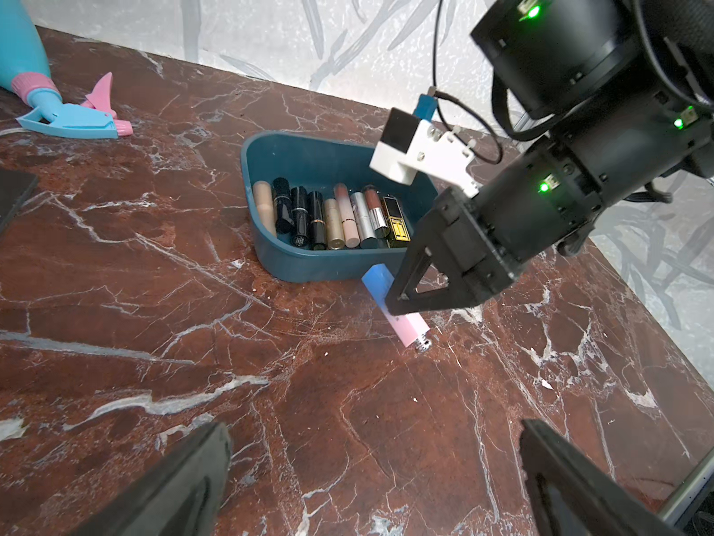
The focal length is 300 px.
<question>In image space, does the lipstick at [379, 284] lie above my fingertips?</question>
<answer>yes</answer>
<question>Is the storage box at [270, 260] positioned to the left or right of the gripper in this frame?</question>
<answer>left</answer>
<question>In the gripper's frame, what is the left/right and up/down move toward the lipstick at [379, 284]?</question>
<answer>right: 0.7 centimeters, down: 4.4 centimeters</answer>
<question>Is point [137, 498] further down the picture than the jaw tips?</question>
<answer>yes</answer>
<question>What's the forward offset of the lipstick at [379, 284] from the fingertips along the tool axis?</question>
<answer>16.6 centimeters</answer>
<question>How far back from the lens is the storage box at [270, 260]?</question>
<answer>28.1 centimeters</answer>
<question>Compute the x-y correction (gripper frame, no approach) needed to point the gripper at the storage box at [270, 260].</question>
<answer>left: 9.5 centimeters, down: 3.4 centimeters</answer>
